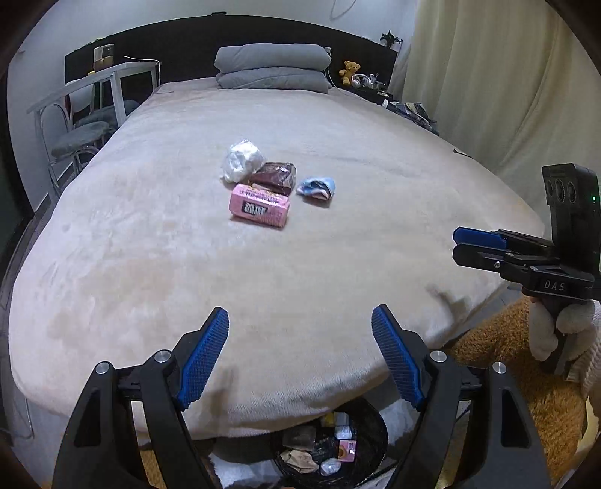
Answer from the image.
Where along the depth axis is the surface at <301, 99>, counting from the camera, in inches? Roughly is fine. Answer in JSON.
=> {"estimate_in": 33}
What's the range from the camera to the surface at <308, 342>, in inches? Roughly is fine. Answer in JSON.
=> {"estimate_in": 7}
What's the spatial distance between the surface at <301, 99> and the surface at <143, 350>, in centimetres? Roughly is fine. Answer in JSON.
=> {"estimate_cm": 101}
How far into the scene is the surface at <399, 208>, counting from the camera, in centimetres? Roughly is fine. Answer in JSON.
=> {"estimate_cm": 34}
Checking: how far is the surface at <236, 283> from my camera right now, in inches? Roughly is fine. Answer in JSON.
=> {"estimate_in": 8}
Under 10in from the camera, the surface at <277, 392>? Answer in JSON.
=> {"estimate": true}
